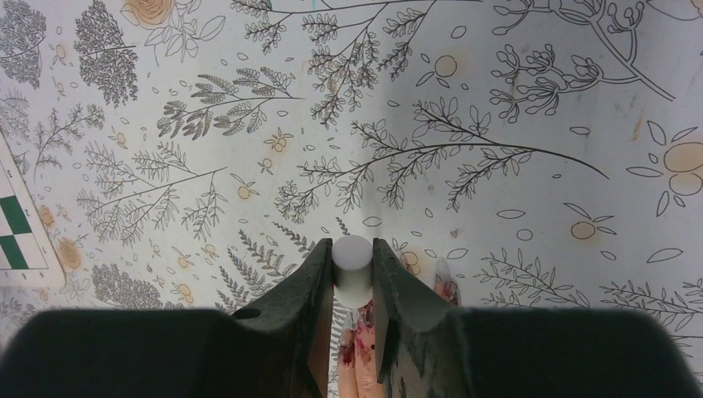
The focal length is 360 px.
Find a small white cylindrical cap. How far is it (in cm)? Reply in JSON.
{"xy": [352, 249], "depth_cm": 13.0}
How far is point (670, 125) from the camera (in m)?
0.13
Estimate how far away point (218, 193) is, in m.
0.23
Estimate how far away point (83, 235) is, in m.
0.30
